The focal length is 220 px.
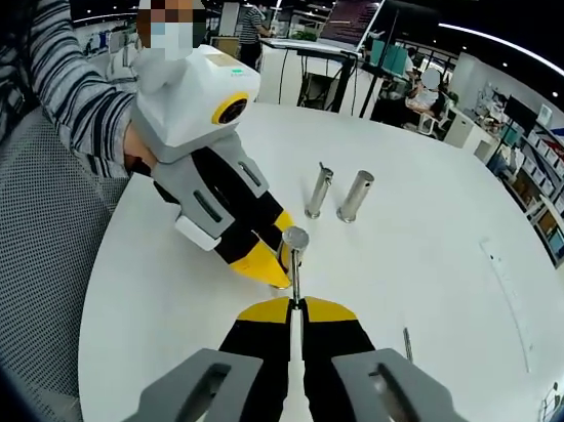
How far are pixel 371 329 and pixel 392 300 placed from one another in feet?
0.137

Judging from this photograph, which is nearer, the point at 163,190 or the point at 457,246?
the point at 163,190

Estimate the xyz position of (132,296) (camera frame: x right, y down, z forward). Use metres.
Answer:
(-0.132, 0.078, 0.148)

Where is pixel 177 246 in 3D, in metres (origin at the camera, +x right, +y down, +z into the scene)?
(-0.103, 0.036, 0.195)

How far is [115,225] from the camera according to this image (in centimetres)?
19.2

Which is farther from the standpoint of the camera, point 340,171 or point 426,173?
point 426,173

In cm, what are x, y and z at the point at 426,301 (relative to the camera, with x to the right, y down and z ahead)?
(16.1, 10.4, 18.9)

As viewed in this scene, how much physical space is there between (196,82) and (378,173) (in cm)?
33.9

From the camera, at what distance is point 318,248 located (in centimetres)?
22.3

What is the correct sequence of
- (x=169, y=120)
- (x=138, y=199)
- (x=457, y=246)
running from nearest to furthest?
1. (x=169, y=120)
2. (x=138, y=199)
3. (x=457, y=246)

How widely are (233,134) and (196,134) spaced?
0.059 metres

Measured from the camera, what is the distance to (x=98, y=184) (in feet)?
0.682

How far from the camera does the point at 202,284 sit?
174mm

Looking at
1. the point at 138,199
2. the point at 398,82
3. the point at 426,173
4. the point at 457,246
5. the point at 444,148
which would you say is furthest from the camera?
the point at 398,82

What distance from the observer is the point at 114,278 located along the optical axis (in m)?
0.154

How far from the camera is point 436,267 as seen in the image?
8.84 inches

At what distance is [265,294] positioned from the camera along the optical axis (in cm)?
17.9

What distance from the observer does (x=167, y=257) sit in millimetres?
184

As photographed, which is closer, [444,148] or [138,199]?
[138,199]

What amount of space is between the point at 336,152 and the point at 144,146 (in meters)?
0.326

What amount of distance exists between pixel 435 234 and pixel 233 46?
4.950 m

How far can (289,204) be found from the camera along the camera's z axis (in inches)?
10.31
